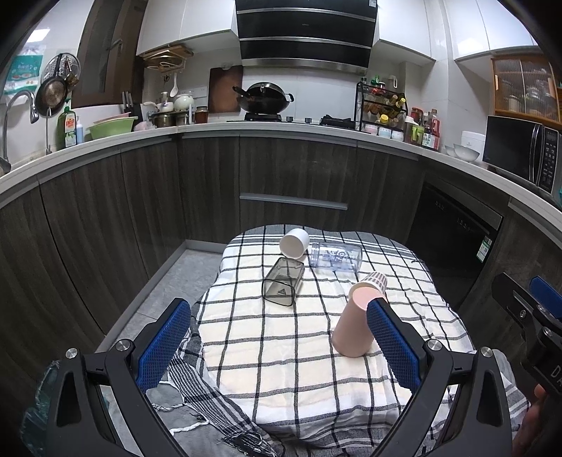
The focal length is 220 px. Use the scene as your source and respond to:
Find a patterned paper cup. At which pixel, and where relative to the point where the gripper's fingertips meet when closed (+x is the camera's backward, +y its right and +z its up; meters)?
(377, 281), offset (-0.264, 0.197, -0.051)

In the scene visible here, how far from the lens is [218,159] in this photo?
42.22 inches

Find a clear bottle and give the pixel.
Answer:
(335, 255)

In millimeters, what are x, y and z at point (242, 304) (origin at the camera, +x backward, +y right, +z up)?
(-407, -71, -130)

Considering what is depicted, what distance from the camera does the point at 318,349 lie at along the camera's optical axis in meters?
0.323

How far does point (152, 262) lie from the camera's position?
3.282 ft

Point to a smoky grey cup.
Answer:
[282, 287]

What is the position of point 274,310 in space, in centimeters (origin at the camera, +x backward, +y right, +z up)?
(-40.1, -0.9, -13.8)

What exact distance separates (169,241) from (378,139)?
4.132 feet

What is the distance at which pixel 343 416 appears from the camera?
0.722 feet

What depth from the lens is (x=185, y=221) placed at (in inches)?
50.74

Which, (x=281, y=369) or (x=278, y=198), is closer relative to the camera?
(x=281, y=369)

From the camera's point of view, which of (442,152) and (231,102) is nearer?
(442,152)

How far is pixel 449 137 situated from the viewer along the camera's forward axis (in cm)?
84.0

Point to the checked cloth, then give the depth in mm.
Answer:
(281, 345), 330 mm

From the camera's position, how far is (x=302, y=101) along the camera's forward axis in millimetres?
1340

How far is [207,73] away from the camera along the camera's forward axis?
126.1cm

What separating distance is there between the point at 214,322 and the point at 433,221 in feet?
3.347

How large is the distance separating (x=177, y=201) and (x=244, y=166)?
0.458m

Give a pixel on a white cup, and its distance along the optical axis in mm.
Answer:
(294, 242), 540 mm

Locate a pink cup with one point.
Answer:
(353,322)

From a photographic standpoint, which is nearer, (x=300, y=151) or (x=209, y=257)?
(x=300, y=151)

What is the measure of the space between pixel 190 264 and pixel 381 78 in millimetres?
1858
